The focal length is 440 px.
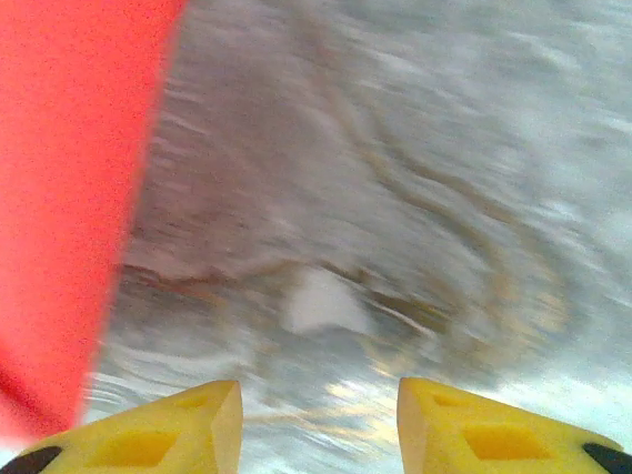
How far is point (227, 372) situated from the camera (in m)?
0.12

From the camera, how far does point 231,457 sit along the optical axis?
0.276 ft

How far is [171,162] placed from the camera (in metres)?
0.11

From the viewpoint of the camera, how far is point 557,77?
0.09 m

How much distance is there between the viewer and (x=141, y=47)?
0.10m

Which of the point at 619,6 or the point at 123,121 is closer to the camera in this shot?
the point at 619,6

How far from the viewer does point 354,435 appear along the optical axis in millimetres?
116

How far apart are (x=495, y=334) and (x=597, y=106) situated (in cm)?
5.3

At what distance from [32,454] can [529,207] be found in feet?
0.33

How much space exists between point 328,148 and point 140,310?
69 mm

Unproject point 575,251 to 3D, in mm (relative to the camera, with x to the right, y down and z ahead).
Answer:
(56, 3, 94)

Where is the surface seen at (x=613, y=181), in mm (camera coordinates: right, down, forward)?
(61, -11, 90)

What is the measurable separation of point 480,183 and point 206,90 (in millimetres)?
67

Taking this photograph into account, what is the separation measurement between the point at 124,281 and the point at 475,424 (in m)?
0.10

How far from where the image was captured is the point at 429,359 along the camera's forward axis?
10.7 centimetres

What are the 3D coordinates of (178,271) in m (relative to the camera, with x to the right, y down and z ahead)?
(-0.037, 0.009, 0.116)

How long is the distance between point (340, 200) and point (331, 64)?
3.0cm

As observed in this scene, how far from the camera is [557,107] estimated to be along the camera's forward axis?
3.50 inches

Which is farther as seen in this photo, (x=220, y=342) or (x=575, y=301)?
(x=220, y=342)

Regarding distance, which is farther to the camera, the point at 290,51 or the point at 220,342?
the point at 220,342

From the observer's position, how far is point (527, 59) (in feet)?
0.29
